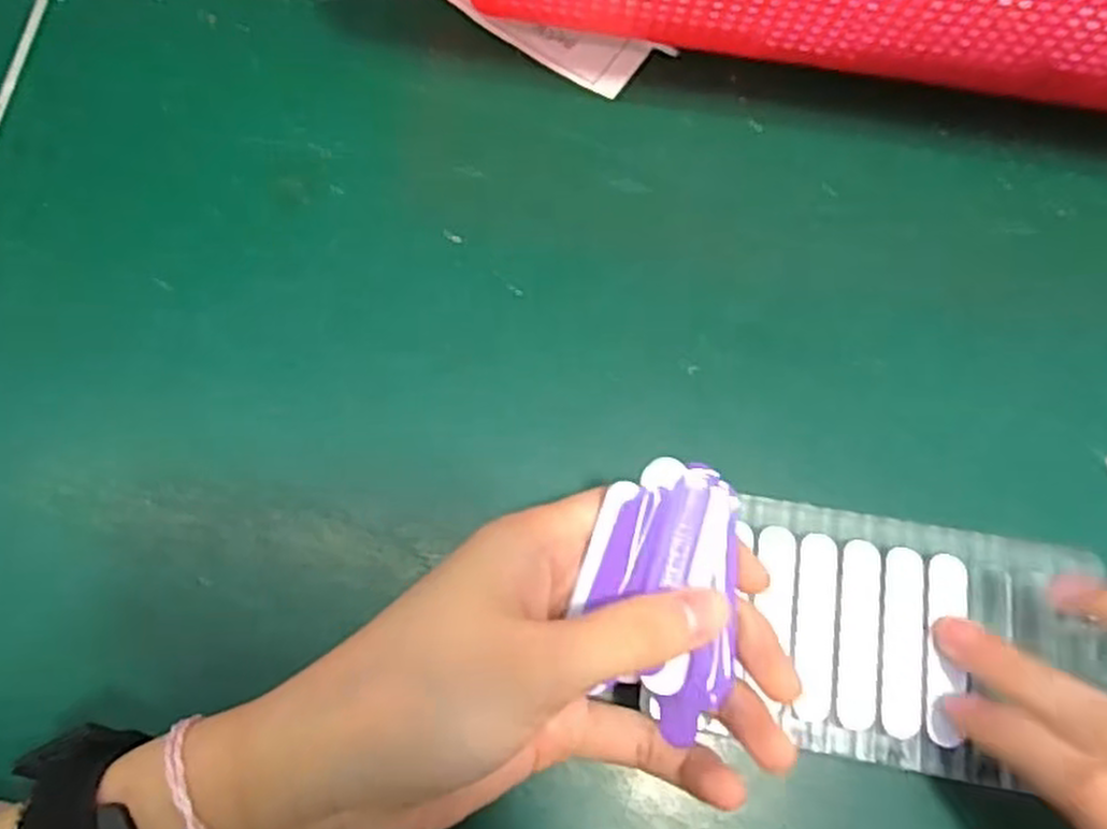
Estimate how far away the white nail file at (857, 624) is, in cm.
22.9
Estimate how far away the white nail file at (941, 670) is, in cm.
22.8
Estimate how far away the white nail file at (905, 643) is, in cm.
22.8
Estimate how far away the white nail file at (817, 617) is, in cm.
23.0
